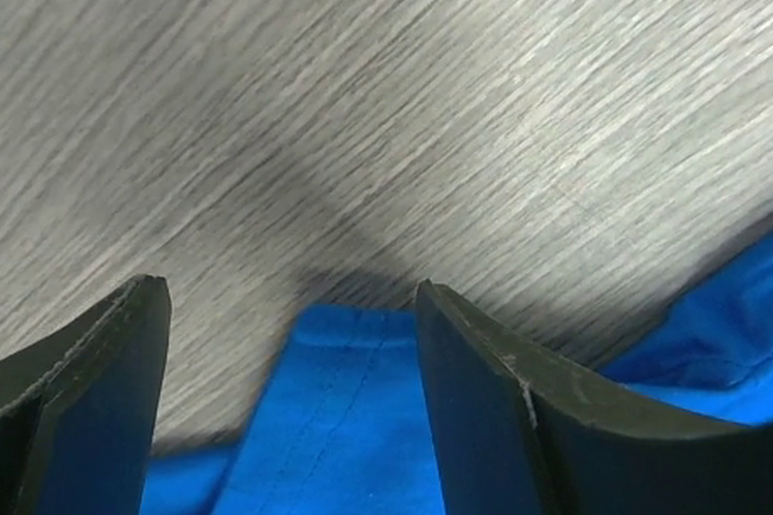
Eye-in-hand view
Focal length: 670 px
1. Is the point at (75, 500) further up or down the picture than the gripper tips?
down
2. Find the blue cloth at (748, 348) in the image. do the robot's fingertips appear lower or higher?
higher
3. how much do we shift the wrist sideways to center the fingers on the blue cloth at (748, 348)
right by 10.3 centimeters
